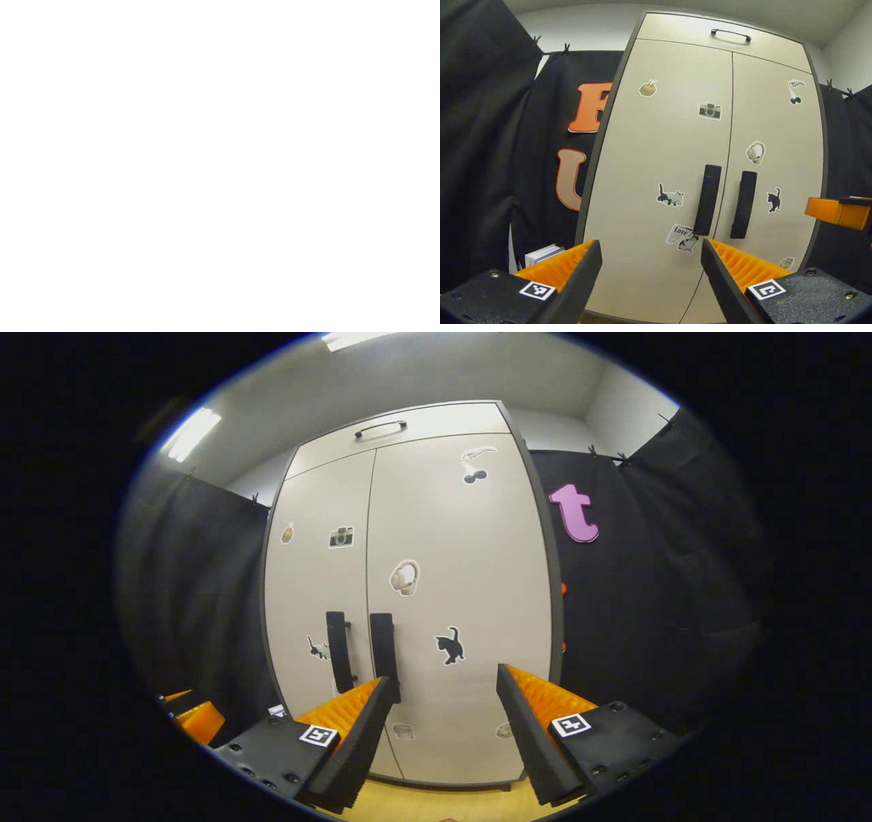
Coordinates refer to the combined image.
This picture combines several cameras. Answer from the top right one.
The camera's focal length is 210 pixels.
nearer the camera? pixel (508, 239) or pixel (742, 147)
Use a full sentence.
Measured from the camera, the closer of pixel (508, 239) and pixel (742, 147) is pixel (742, 147).
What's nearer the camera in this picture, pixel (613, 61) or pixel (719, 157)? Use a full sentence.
Of pixel (613, 61) and pixel (719, 157), nearest the camera position is pixel (719, 157).
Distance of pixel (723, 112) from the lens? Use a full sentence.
Relative to the camera, pixel (723, 112) sits at a depth of 15.9 inches.
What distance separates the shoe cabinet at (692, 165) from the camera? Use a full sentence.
The distance between the lens and the shoe cabinet at (692, 165) is 15.3 inches.
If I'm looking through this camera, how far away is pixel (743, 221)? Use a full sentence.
The distance between the lens and pixel (743, 221) is 13.2 inches.
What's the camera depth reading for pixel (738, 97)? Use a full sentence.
From where the picture was taken, pixel (738, 97) is about 16.0 inches away.
